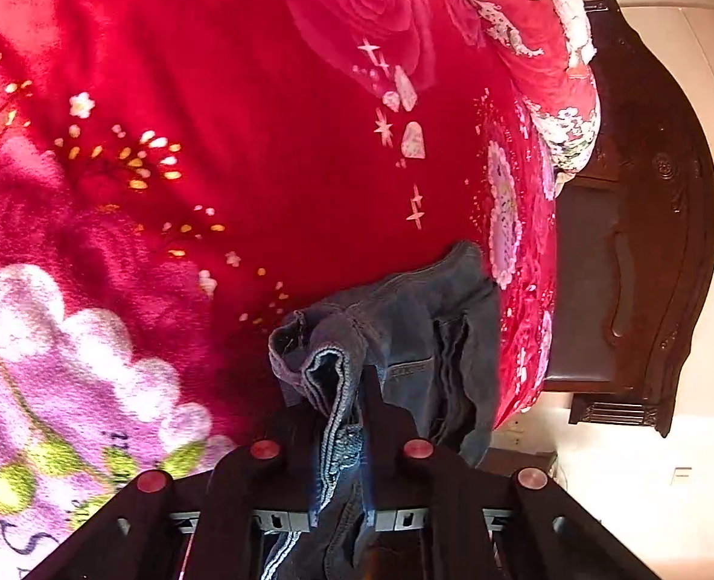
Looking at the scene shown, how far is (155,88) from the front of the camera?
0.123m

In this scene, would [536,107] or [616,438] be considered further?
[616,438]

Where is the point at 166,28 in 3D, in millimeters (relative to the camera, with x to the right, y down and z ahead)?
(-85, -118, 121)

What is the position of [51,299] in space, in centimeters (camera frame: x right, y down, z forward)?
(-10.2, 0.4, 9.4)

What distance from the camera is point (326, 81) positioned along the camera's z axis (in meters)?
0.211

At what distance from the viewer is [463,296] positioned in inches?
13.17

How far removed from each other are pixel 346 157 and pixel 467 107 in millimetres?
292

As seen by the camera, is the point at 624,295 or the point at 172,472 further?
the point at 624,295

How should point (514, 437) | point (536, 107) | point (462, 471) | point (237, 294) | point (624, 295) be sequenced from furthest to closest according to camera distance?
1. point (514, 437)
2. point (624, 295)
3. point (536, 107)
4. point (237, 294)
5. point (462, 471)

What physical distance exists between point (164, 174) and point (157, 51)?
2.30 inches

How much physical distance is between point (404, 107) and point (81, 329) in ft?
0.941

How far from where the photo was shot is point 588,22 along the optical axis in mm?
520

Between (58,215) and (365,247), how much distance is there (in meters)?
0.185

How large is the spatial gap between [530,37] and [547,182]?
57.2cm

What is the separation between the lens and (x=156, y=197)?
13.0cm

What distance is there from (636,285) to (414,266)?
1.262 meters

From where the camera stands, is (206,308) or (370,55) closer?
(206,308)

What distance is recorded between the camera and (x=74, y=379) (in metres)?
0.099

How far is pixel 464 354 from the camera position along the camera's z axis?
310 mm

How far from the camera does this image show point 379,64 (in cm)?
26.0

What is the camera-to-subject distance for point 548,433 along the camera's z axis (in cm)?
138.5

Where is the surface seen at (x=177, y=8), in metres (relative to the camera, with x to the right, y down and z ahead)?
(-0.083, -0.133, 0.122)

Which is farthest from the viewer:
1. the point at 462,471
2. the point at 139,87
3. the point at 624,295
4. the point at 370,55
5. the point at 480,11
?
the point at 624,295
